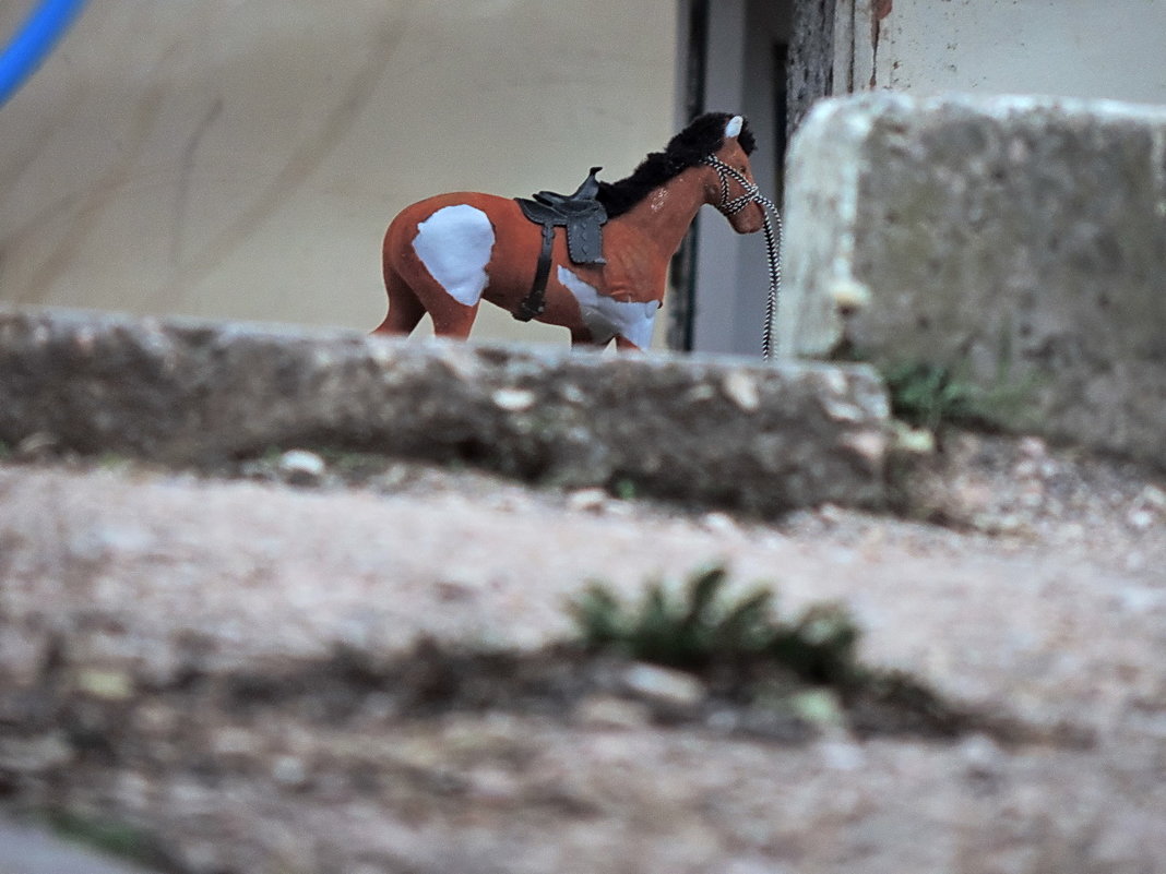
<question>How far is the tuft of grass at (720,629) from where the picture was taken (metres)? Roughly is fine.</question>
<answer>0.9m.</answer>
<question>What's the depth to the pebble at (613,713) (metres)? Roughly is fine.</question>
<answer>0.8m.</answer>
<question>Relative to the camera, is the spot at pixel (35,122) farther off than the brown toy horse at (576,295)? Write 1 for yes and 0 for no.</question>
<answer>1</answer>
